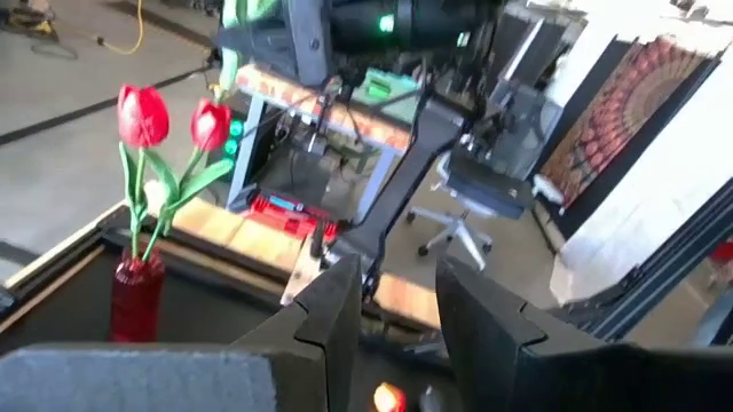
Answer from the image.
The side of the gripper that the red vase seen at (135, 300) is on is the left.
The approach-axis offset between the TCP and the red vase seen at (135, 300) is 10.2 inches.
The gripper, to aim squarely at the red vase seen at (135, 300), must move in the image down.
